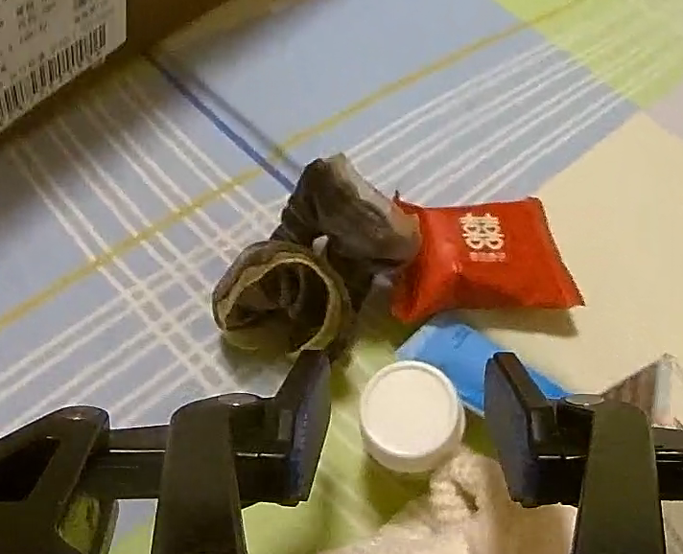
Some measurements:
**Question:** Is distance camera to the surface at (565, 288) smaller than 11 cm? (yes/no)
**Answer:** No

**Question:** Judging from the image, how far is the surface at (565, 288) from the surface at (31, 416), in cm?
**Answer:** Around 17.7 cm, point to point.

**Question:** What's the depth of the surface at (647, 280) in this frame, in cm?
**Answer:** The depth is 26.9 cm.

